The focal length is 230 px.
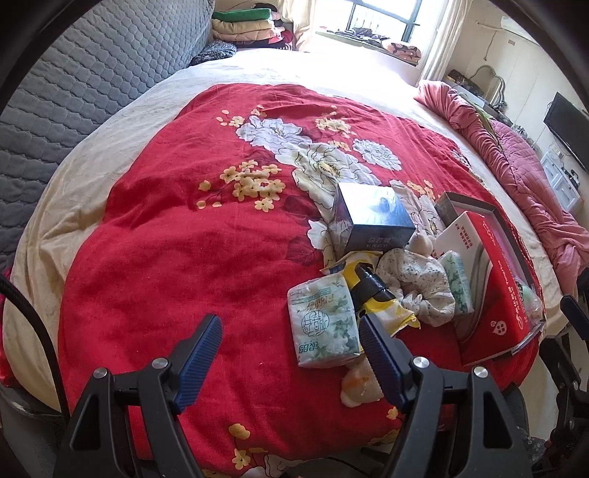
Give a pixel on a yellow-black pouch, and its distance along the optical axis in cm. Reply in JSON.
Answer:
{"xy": [376, 294], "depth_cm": 18.6}

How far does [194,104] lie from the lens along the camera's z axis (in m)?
0.395

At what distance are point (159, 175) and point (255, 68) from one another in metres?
0.772

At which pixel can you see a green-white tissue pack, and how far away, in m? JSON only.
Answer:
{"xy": [324, 324], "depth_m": 0.181}

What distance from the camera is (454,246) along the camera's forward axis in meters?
0.233

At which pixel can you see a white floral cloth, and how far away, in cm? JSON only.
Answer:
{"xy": [416, 283], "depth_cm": 21.7}

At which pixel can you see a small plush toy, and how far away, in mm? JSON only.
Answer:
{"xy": [422, 241], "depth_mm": 235}

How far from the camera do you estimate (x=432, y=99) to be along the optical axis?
772mm

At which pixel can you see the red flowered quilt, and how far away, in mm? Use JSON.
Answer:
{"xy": [177, 239], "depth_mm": 218}

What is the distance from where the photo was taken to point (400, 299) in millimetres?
211

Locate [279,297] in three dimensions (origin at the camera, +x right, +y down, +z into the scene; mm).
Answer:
(-13, 39, 222)

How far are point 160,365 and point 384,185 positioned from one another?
370 mm

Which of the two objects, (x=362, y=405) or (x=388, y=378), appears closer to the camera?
(x=388, y=378)

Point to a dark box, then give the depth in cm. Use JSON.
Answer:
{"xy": [376, 221], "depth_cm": 21.0}

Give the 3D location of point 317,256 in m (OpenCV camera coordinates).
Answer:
(0.028, -0.001, 0.254)

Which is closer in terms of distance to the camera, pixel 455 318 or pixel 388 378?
pixel 388 378

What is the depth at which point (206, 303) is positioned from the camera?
0.204m

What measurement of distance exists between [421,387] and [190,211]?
0.288 metres

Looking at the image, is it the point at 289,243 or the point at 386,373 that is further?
the point at 289,243

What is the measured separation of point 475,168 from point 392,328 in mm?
759

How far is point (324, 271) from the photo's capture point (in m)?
0.244

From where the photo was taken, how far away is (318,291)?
20.1 centimetres

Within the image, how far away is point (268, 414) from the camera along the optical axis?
0.516ft
